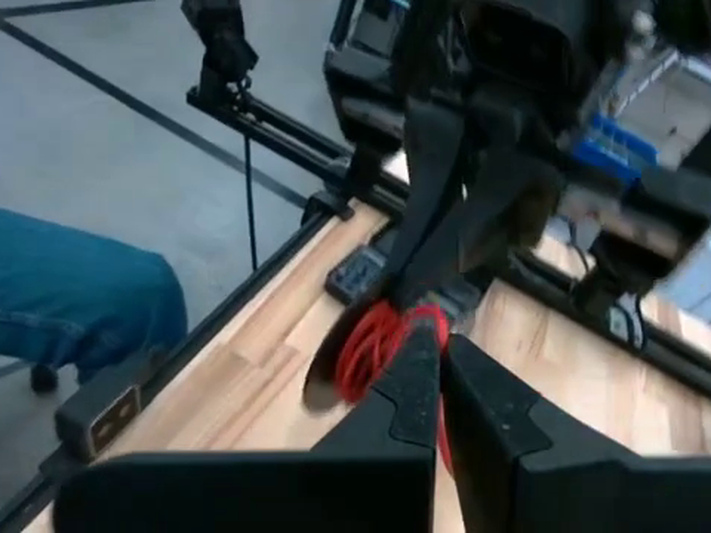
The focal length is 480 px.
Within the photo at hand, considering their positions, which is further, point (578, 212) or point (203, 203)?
point (203, 203)

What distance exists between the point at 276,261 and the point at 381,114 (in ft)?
1.091

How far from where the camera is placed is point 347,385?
0.171m

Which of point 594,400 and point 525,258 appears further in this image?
point 525,258

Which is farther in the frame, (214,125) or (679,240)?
(214,125)

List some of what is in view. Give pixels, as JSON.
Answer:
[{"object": "red coil", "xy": [381, 348]}]

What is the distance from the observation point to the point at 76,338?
54.6cm

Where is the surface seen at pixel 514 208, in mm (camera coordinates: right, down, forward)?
(65, -24, 192)

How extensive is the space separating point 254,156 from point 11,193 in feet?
2.616

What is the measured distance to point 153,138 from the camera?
1.831 meters

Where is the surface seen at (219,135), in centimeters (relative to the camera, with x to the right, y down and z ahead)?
(-53.8, -52.7, 197.5)

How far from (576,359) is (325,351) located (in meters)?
0.513

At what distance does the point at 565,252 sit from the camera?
0.738 m

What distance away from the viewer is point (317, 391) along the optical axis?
176 millimetres

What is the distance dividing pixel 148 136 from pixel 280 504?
6.579ft

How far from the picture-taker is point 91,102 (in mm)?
1866

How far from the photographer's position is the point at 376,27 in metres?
2.381

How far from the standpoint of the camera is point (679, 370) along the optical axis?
2.000 feet
